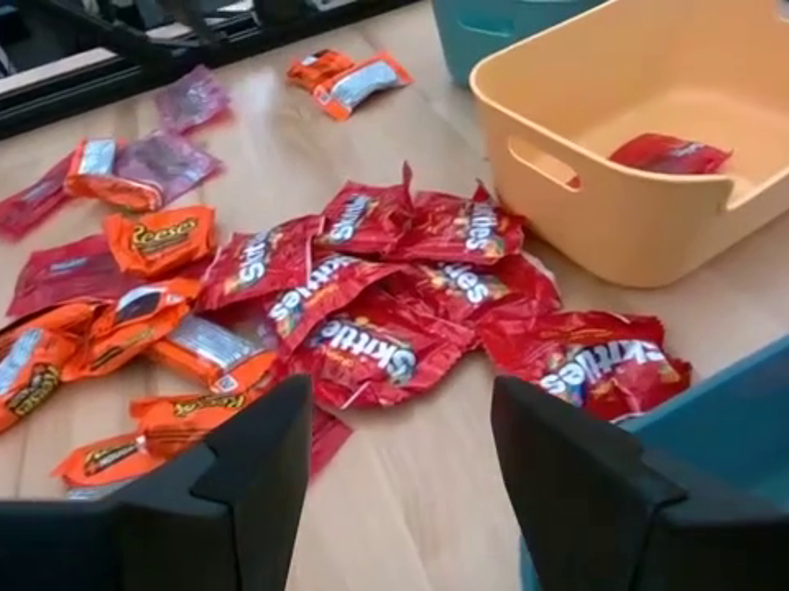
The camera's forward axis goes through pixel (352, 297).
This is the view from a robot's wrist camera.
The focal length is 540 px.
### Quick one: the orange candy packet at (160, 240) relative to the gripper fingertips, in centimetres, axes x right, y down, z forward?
[-13.4, -5.6, 23.1]

